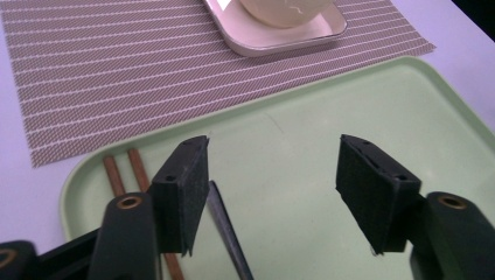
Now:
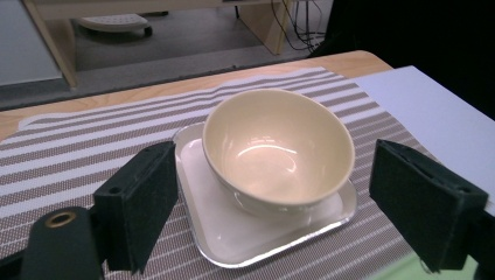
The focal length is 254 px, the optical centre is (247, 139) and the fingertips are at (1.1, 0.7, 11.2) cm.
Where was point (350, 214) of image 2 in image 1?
[340, 31]
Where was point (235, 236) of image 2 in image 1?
[250, 31]
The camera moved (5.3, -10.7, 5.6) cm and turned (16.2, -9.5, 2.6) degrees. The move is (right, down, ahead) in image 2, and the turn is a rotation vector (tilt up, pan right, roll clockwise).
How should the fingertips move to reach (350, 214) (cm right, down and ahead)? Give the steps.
In image 1: (340, 31)
Lens distortion: small
With the camera's turn undone = (340, 31) rotated by (-16.2, 9.5, -2.6) degrees = (378, 99)
Parallax in y = 99 - 214 = -115 px
Pixels from centre = 99 - 139 = -40 px
Depth = (focal length · move down - pixels from centre · move ahead) / parallax = (254 · (-10.7) - (-40) · 5.6) / (-115) = (-2717.8 - (-224)) / (-115) = -2493.8 / (-115) = 21.7 cm
Right of the camera = (x - centre x) · depth / focal length = (350 - 247) · 21.7 / 254 = 8.8 cm
Down from the camera = (y - centre y) · depth / focal length = (214 - 139) · 21.7 / 254 = 6.4 cm
Offset = (right, down, depth) - fingertips = (8.8, 6.4, 21.7) - (1.1, 0.7, 11.2) = (7.7, 5.7, 10.5) cm
Is that point where the fingertips would close? no
